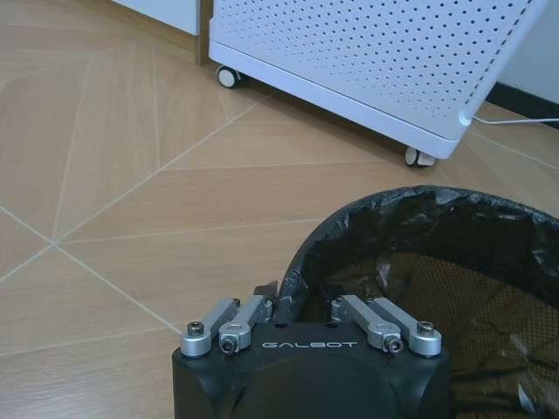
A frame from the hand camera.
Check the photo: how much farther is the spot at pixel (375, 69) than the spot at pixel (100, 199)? around 3.7 in
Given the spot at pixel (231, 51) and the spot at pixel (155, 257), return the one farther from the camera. the spot at pixel (231, 51)
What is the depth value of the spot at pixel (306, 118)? around 30.5 in
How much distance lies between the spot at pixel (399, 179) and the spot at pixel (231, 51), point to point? around 17.7 in
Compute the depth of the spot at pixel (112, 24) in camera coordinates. around 36.4 in
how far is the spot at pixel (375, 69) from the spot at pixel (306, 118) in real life around 7.9 in
